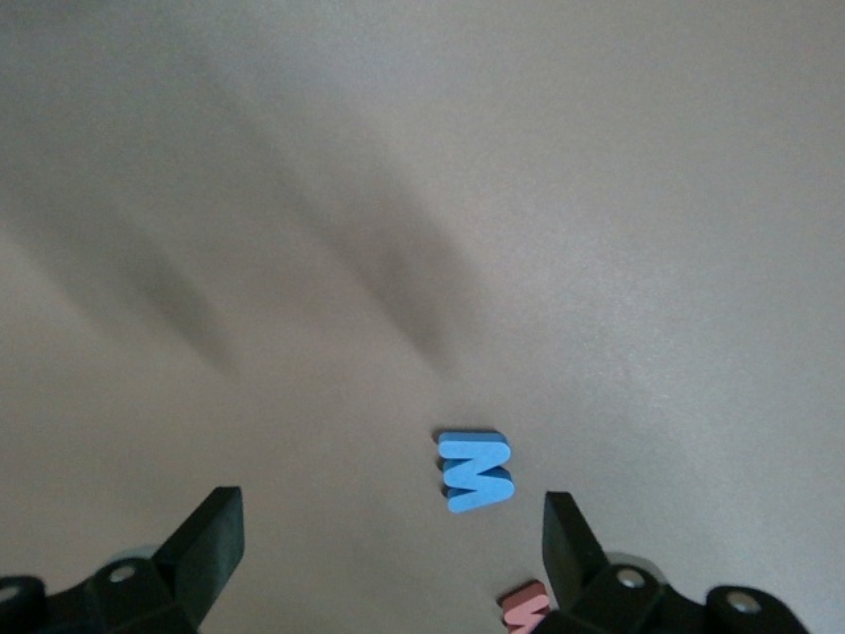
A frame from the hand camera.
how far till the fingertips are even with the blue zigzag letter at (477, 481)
~65 millimetres
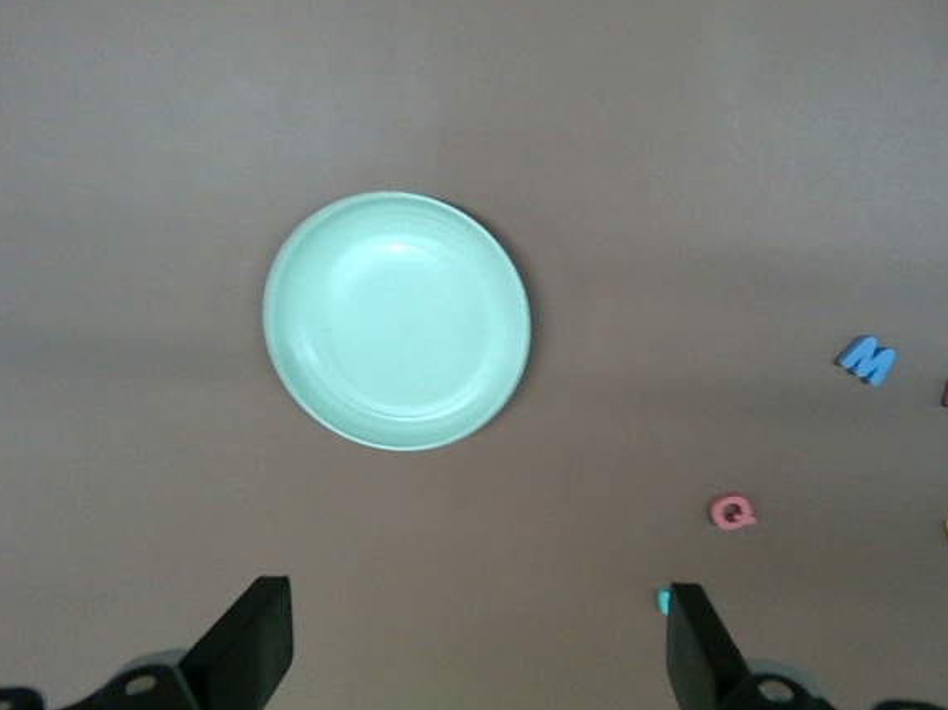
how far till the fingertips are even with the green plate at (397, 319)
~348 millimetres
